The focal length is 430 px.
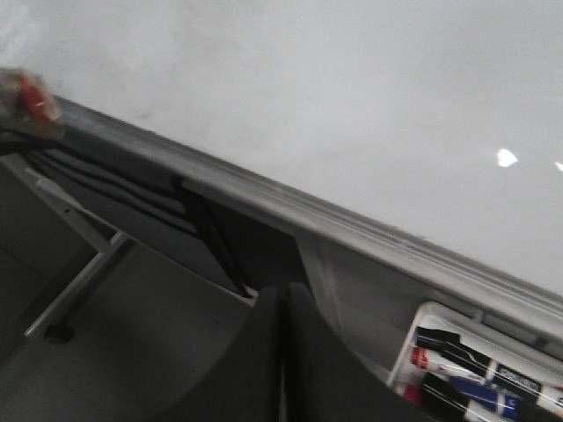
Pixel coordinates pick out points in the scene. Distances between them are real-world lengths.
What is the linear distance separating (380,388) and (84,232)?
4.112 ft

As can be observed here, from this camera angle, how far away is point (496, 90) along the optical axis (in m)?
0.182

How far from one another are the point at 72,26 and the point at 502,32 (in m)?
0.281

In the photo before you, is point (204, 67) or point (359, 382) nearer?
point (359, 382)

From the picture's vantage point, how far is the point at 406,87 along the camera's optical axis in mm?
200

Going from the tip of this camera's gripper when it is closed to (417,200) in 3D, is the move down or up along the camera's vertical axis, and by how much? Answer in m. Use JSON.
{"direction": "up", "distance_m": 0.032}

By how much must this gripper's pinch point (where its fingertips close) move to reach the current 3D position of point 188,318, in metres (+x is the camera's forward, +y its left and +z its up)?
(1.109, 0.274, -0.300)

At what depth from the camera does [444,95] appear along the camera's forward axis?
193 millimetres

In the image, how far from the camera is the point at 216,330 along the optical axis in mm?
1190

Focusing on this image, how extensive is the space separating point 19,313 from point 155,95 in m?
1.187

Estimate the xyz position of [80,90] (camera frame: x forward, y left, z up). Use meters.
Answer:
(0.321, 0.151, 0.082)

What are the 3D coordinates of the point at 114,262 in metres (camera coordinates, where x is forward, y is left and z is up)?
(1.341, 0.527, -0.188)

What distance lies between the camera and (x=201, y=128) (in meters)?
0.268

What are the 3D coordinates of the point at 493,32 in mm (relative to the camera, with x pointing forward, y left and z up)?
(179, -86, 70)

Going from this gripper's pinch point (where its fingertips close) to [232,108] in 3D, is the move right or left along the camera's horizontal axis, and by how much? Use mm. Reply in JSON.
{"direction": "left", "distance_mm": 31}

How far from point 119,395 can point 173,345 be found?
17.8 centimetres

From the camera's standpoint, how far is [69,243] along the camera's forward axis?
3.936 feet

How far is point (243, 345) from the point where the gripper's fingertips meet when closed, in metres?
0.035

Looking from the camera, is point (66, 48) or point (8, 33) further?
point (8, 33)

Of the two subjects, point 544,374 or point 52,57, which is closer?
point 544,374

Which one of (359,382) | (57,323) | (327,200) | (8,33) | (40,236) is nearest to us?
(359,382)

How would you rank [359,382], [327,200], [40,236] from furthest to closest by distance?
[40,236] → [327,200] → [359,382]

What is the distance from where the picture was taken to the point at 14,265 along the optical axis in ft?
3.648

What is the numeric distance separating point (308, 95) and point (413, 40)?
0.058 metres

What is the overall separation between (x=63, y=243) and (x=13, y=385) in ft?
1.410

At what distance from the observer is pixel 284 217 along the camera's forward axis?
245 millimetres

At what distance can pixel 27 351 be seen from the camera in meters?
1.254
